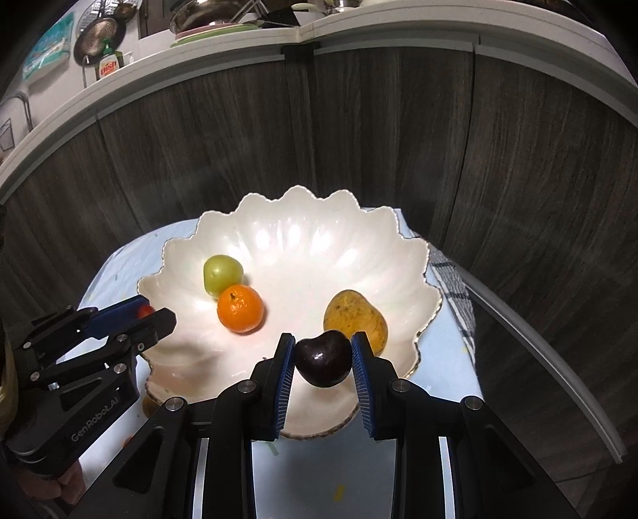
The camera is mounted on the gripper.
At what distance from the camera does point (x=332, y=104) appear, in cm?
40.6 cm
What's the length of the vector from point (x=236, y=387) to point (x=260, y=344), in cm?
15.8 cm
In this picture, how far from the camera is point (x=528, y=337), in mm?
261 mm
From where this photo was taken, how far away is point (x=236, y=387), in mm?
72 mm
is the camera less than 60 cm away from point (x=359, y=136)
yes
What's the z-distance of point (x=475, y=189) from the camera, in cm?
25.9 cm
